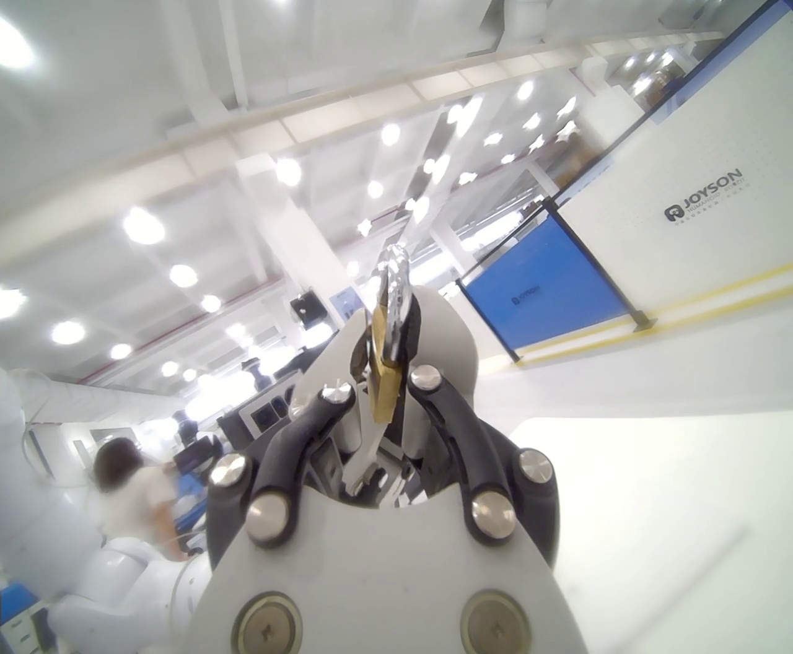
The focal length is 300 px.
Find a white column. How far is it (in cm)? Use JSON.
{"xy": [298, 244], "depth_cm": 310.7}
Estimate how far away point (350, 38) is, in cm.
327.1
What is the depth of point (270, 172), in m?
3.08
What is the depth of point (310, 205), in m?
4.68
